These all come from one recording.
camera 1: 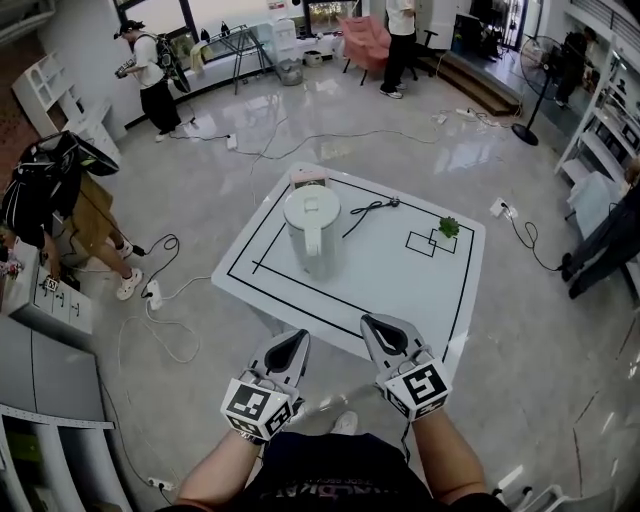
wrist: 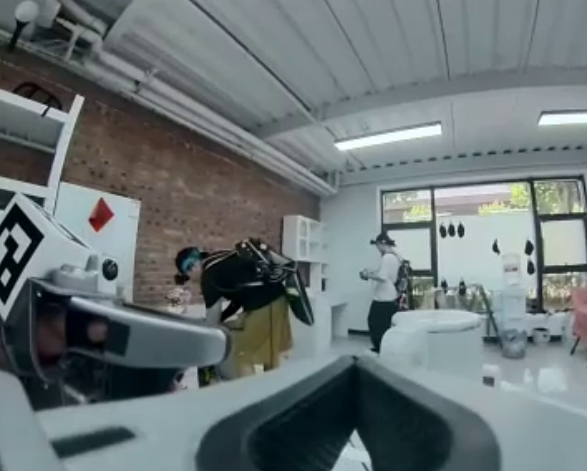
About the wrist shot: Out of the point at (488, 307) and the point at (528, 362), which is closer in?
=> the point at (528, 362)
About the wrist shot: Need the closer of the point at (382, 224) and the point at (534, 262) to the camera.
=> the point at (534, 262)
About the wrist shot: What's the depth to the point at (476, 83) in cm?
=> about 163 cm
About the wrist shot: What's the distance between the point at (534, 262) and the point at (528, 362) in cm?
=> about 169 cm
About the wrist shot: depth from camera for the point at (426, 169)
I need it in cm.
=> about 352 cm
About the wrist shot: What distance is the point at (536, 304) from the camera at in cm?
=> about 253 cm
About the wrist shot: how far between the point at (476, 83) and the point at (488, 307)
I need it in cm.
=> about 283 cm
